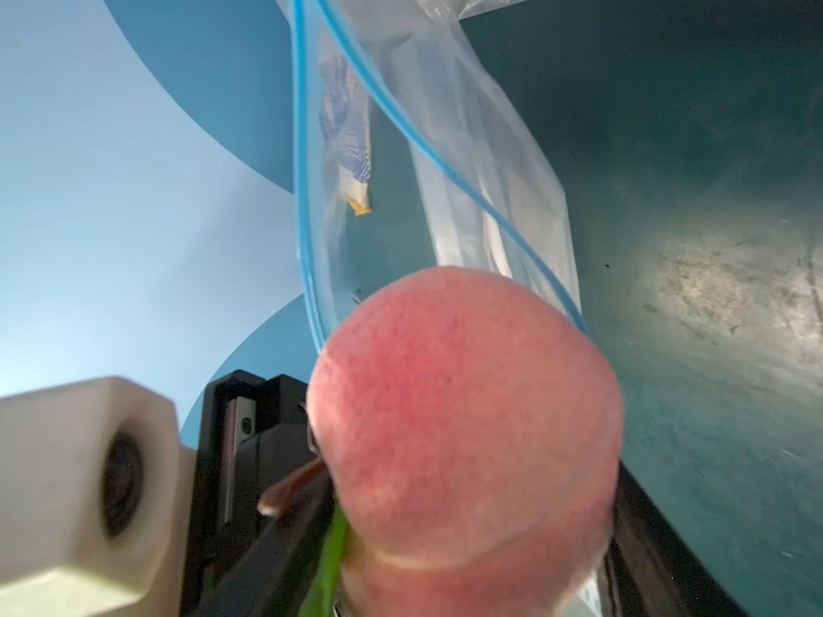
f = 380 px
Query: Suppose the green leaf is moved to where the peach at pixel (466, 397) now sits. Which way does it go in the image, left or right?
Result: right
Query: In the camera image, which way should you move to go from the green leaf toward the peach, left or right?
Result: right
Query: Which is safer from a crop that removes the bottom part of the photo, the green leaf or the peach?
Result: the peach
